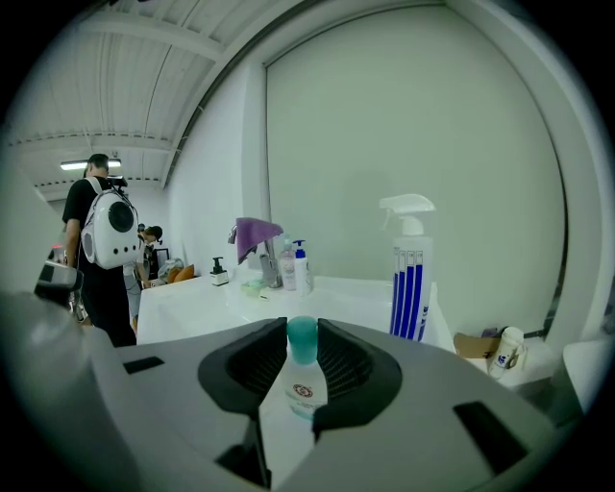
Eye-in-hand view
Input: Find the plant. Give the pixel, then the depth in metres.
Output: not in this picture
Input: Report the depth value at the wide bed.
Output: no wide bed in view
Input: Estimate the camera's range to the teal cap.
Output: around 0.101m
